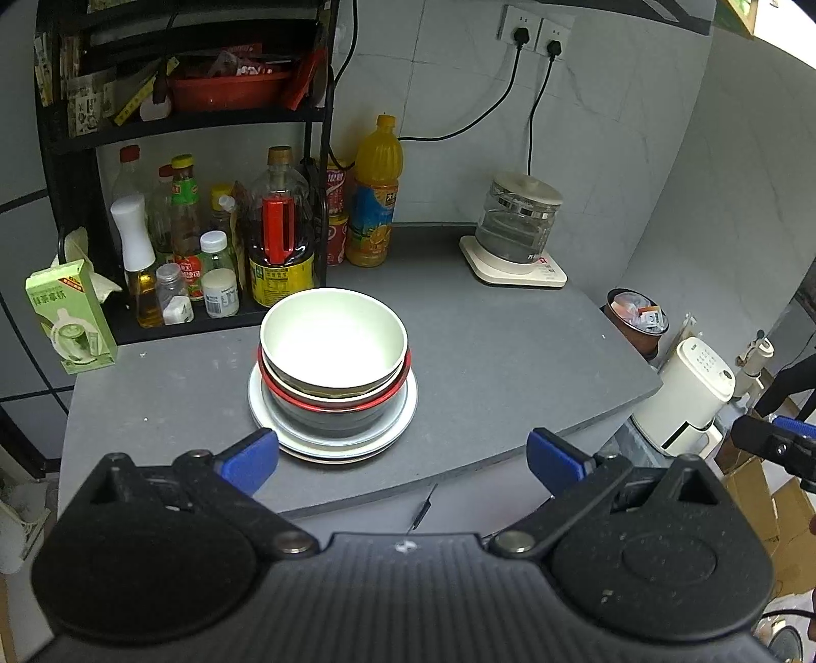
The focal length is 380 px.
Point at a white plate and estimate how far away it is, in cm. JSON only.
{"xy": [261, 415], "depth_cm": 40.0}
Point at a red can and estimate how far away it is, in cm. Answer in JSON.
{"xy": [338, 235], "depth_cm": 65.6}
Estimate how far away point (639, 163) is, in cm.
87.5
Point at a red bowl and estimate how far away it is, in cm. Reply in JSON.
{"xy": [222, 93], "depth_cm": 35.2}
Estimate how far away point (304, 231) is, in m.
0.508
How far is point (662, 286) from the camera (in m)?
1.071
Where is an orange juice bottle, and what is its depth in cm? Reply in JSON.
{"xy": [378, 169], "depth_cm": 58.1}
